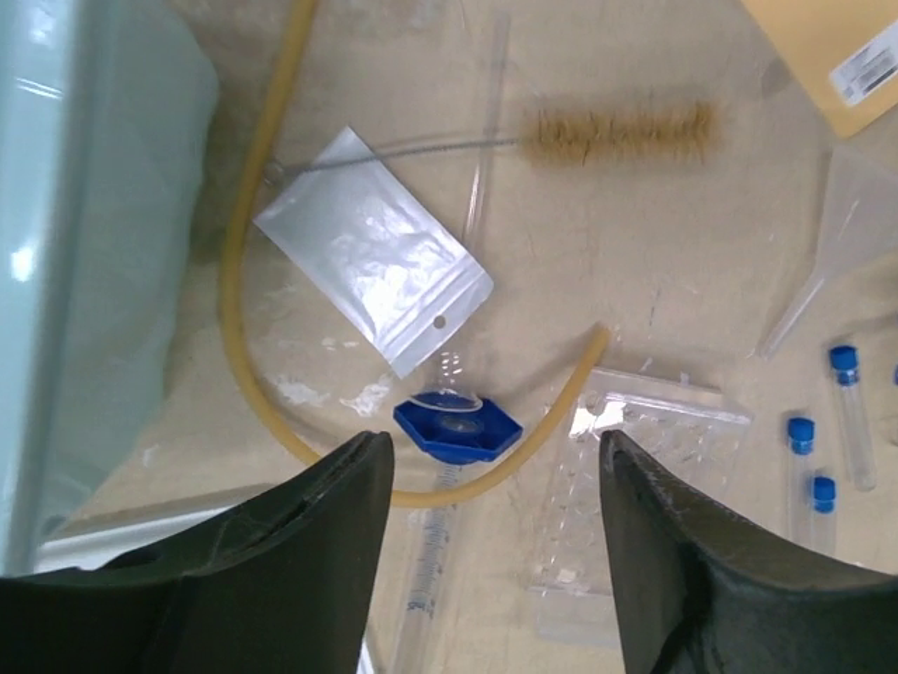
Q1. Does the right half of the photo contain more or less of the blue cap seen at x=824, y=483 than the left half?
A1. More

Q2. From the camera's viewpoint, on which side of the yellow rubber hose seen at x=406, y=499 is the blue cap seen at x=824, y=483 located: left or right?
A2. Right

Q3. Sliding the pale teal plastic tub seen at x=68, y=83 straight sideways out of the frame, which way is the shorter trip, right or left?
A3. Left

